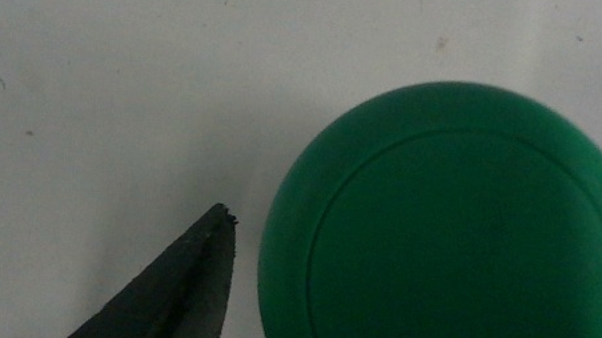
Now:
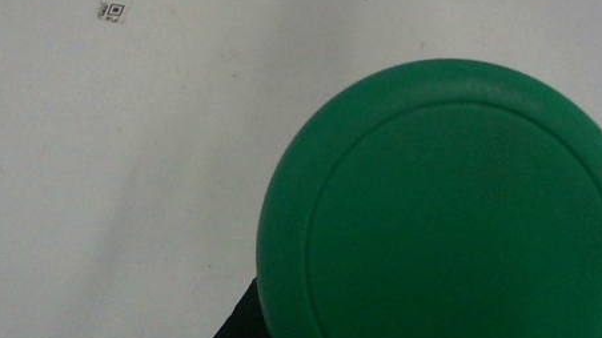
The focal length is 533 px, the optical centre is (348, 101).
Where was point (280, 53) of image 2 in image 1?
[130, 74]
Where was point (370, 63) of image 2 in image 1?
[329, 92]
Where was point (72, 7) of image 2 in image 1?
out of view
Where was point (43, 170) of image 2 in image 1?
out of view
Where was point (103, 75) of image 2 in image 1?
out of view
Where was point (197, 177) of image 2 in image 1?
out of view
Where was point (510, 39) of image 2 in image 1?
out of view
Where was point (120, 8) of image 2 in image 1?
out of view
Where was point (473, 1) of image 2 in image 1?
out of view
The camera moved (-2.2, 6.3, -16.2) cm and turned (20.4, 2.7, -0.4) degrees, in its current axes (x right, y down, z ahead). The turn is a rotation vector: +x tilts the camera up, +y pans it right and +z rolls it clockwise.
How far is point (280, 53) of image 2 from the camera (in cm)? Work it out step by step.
In image 1: (130, 74)
Lens distortion: small
Without the rotation = (130, 74) rotated by (-20.4, -2.7, 0.4) degrees = (88, 269)
Disparity in y = 269 - 53 = 216 px
Pixels from centre = 269 - 101 = 168 px
Depth = (focal length * move down - pixels from centre * move ahead) / disparity = (533 * 6.3 - 168 * (-16.2)) / 216 = (3357.9 - (-2721.6)) / 216 = 6079.5 / 216 = 28.1 cm
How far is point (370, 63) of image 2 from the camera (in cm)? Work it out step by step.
In image 1: (329, 92)
Lens distortion: small
Without the rotation = (329, 92) rotated by (-20.4, -2.7, 0.4) degrees = (301, 289)
Disparity in y = 289 - 63 = 226 px
Pixels from centre = 289 - 101 = 188 px
Depth = (focal length * move down - pixels from centre * move ahead) / disparity = (533 * 6.3 - 188 * (-16.2)) / 226 = (3357.9 - (-3045.6)) / 226 = 6403.5 / 226 = 28.3 cm
